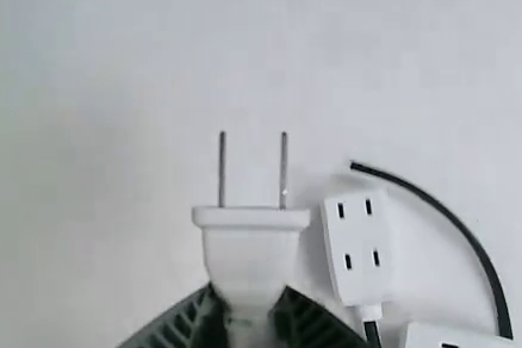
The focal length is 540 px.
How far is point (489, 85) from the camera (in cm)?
25.9
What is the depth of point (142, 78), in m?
0.279
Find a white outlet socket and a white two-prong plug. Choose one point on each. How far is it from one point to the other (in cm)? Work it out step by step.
White outlet socket: at (356, 240), depth ~ 24.7 cm
White two-prong plug: at (248, 237), depth ~ 12.0 cm
Offset in the image plane ~ 4.9 cm
Depth offset = 24.7 - 12.0 = 12.7 cm
Distance = sqrt(offset in the image plane**2 + depth offset**2) = sqrt(4.9**2 + 12.7**2) = 13.6 cm
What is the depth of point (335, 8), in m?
0.269
